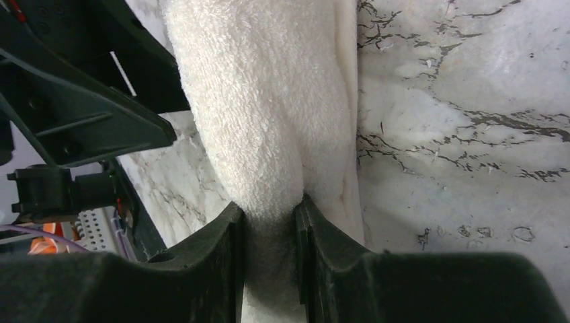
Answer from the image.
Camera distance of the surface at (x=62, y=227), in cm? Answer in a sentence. Seen from the camera, the surface at (x=62, y=227) lies at a depth of 59.6 cm.
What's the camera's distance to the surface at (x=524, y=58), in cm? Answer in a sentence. From where the picture was taken, the surface at (x=524, y=58) is about 9.6 cm away.
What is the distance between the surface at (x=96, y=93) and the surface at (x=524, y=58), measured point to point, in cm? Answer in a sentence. Between the surface at (x=96, y=93) and the surface at (x=524, y=58), the distance is 18.5 cm.
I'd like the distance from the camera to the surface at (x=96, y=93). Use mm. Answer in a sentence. Relative to the camera, the surface at (x=96, y=93) sits at a depth of 149 mm.
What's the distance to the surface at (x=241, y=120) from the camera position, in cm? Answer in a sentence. Seen from the camera, the surface at (x=241, y=120) lies at a depth of 11.1 cm.
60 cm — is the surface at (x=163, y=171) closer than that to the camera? yes
